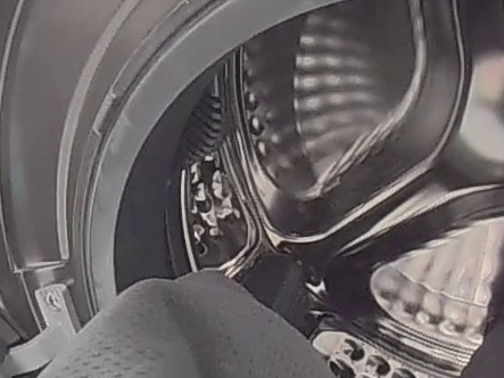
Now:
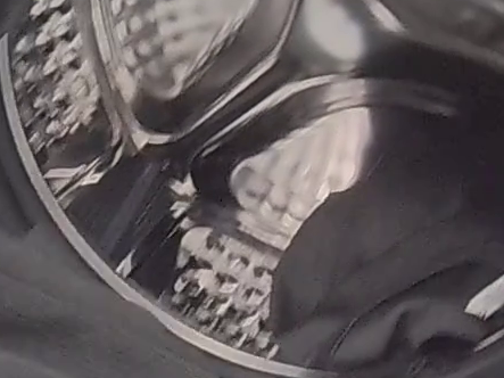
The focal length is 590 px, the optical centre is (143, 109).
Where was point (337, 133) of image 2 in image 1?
[488, 238]
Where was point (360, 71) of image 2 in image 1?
out of view
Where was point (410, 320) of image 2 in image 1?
out of view
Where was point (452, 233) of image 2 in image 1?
out of view
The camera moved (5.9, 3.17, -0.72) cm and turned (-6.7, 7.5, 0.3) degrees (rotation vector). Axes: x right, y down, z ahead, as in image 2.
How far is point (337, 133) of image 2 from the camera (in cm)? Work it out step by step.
Match in image 1: (488, 238)
Lens distortion: too large to triangulate
Depth by eye ≈ 47.7 cm
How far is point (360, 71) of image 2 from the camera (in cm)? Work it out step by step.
Match in image 1: out of view, so can't triangulate
Depth by eye ≈ 44.2 cm
